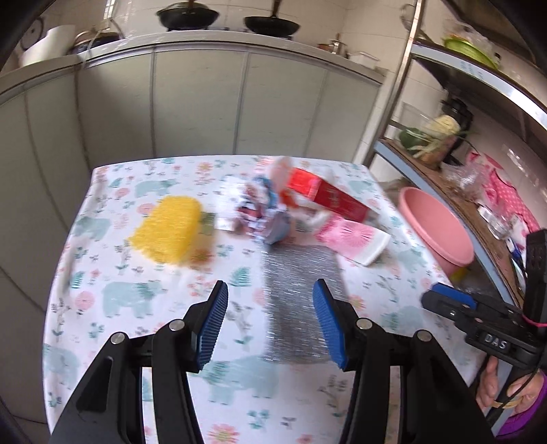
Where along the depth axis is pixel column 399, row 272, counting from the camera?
About 23.7 cm

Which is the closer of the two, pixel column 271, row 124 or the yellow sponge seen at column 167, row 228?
The yellow sponge seen at column 167, row 228

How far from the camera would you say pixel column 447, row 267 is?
About 28.5 cm

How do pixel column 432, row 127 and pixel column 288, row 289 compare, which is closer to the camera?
Pixel column 288, row 289

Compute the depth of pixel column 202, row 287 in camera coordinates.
About 17.9 cm

